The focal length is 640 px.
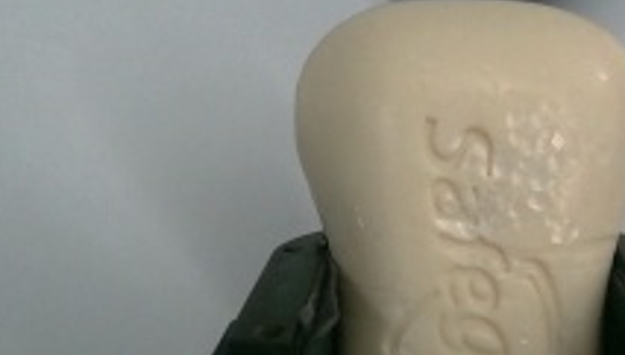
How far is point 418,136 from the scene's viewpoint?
0.08 metres

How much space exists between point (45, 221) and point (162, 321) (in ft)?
0.13

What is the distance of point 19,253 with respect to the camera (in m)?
0.18

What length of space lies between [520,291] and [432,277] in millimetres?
11

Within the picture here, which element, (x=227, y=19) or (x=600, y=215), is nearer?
(x=600, y=215)

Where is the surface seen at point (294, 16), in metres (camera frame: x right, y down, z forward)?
(-0.004, -0.047, 0.198)

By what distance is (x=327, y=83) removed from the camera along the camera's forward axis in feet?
0.28

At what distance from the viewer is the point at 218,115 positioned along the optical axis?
0.19 m

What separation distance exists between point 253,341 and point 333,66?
1.42 inches

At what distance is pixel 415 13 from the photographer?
0.09 m

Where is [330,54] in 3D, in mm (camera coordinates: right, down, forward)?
(3, -16, 85)

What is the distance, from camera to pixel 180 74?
0.629ft

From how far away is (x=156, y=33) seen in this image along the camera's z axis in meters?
0.19

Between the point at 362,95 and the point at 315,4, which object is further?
the point at 315,4

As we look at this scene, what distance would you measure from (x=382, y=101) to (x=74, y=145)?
128 mm

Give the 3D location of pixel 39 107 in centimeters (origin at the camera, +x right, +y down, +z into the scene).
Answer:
(-7.2, -1.8, 18.7)

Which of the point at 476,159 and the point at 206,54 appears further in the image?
the point at 206,54

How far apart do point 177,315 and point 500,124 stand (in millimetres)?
123

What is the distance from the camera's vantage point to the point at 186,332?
0.573 feet

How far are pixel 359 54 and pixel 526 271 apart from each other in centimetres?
3.4

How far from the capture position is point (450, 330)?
77 millimetres
